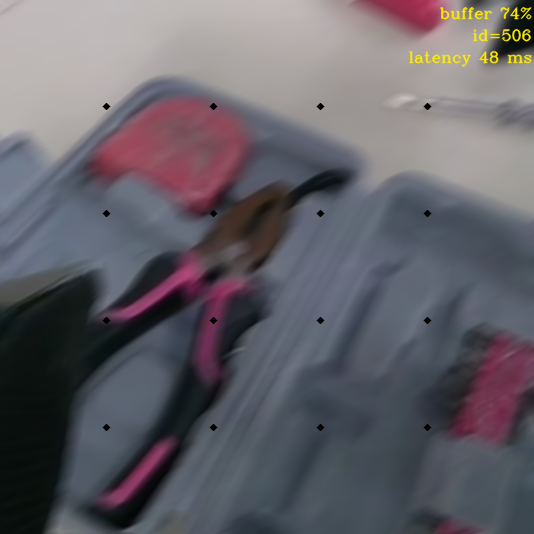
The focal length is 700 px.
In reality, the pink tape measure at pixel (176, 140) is 6cm wide.
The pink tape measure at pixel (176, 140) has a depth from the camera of 32cm.
